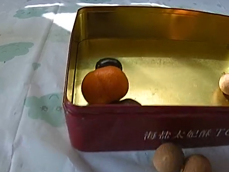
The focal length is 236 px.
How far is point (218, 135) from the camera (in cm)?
18.1
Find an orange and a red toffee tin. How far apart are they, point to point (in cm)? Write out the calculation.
Orange: at (104, 85), depth ≈ 19.7 cm
Red toffee tin: at (181, 129), depth ≈ 17.4 cm
Offset in the image plane ≈ 6.9 cm
Depth offset = 19.7 − 17.4 = 2.3 cm
Distance = √(offset in the image plane² + depth offset²) = √(6.9² + 2.3²) = 7.3 cm
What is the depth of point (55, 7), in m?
0.39
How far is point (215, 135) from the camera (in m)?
0.18
